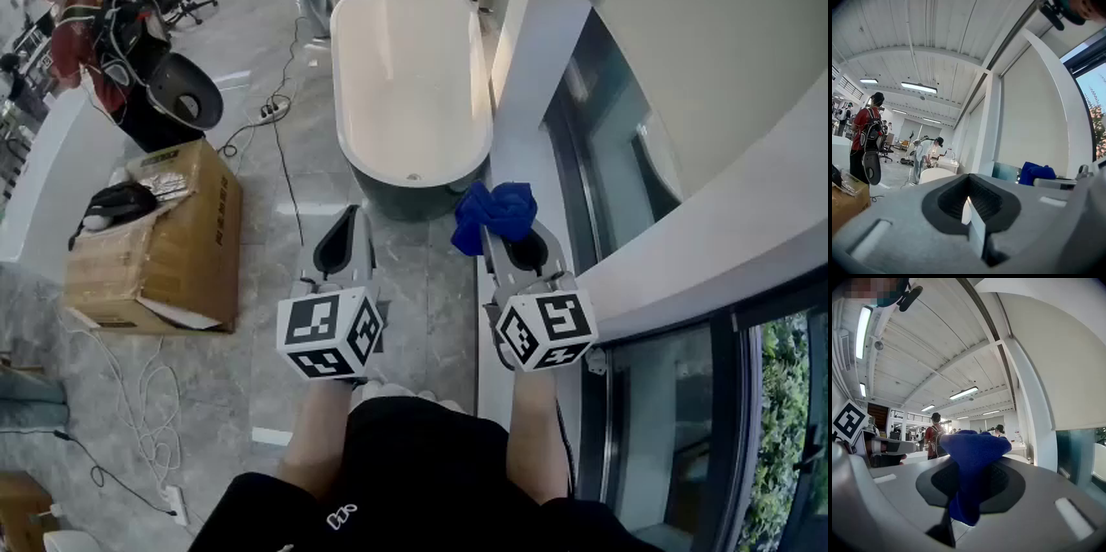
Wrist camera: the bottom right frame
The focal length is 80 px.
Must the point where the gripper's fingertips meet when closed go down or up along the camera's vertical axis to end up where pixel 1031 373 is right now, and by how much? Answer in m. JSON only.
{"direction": "up", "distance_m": 0.520}

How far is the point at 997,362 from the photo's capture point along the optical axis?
1.805 metres

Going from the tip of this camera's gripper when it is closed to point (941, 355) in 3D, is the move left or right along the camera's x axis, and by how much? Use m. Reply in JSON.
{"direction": "left", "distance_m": 0.653}

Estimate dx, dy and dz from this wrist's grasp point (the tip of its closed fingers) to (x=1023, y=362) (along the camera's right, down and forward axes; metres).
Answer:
(0.654, -0.686, 0.647)

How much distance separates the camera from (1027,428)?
199.4cm

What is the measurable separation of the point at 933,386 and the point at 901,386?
123.6cm

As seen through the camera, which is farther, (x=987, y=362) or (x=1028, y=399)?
(x=987, y=362)

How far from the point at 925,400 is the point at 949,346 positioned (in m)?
2.979

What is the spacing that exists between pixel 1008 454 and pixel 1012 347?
197.2 cm

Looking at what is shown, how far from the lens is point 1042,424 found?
22.90 inches

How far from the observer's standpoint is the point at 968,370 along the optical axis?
6.963 feet

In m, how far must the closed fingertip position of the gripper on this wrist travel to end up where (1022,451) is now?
1.866

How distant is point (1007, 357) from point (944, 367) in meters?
1.524

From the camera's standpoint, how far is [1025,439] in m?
1.968

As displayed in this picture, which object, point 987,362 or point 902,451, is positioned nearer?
point 902,451

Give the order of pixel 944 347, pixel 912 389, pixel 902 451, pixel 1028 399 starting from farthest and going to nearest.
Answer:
1. pixel 912 389
2. pixel 944 347
3. pixel 1028 399
4. pixel 902 451

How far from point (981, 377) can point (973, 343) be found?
44.65 inches

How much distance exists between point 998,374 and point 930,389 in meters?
2.460

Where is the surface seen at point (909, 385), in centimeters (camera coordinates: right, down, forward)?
(-212.7, -104.7, 245.5)

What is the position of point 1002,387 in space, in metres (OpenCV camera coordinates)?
(1.280, -1.084, 2.855)

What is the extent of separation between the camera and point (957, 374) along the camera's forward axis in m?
2.223

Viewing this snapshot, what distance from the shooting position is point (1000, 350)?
136.3 centimetres

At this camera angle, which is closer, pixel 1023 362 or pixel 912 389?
pixel 1023 362

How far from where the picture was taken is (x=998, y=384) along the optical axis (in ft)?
9.226

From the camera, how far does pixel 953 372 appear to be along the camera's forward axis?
7.052ft

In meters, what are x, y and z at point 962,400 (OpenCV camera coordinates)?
(-0.323, -0.704, 3.818)

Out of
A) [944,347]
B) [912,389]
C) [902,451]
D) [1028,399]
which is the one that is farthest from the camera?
[912,389]
